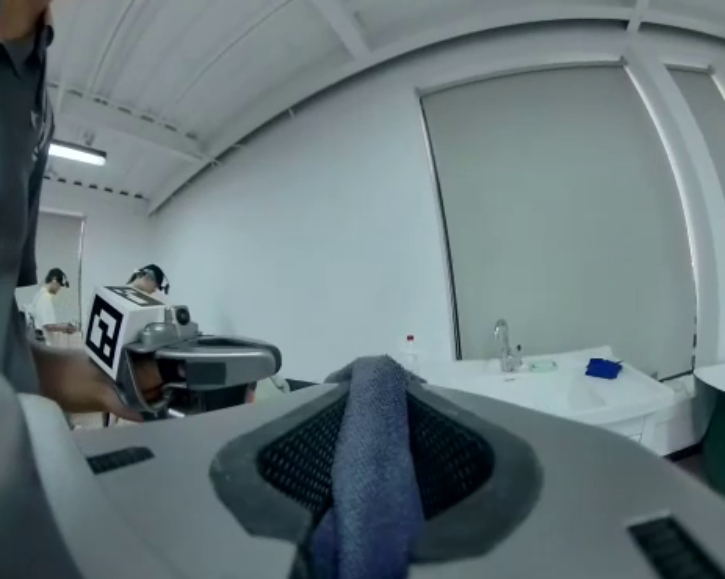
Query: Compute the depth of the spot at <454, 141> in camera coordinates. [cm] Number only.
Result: 123.6
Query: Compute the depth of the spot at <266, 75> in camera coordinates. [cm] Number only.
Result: 132.6
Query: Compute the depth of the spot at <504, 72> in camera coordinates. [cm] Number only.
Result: 102.9
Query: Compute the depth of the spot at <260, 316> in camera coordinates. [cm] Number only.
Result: 174.7
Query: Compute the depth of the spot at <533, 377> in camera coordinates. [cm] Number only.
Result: 82.8
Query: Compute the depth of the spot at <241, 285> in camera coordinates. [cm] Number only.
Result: 185.1
